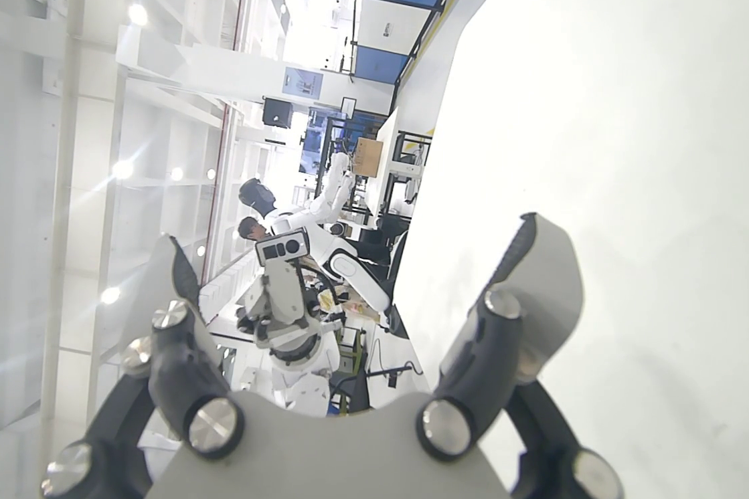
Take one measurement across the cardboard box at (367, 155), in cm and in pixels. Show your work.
Physical size ≈ 22.6 cm
Edges: (364, 175), (370, 139)
Size in pixels = √((370 − 364)² + (175 − 139)²) = 36 px
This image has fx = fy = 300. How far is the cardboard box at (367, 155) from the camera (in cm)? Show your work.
Distance = focal length × physical size ÷ size in pixels = 300 × 22.6 ÷ 36 = 188.3 cm
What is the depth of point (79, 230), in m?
2.975
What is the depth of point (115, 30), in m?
2.774
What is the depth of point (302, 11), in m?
5.056
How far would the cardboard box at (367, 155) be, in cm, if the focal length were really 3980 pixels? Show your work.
Distance = focal length × physical size ÷ size in pixels = 3980 × 22.6 ÷ 36 = 2498.6 cm
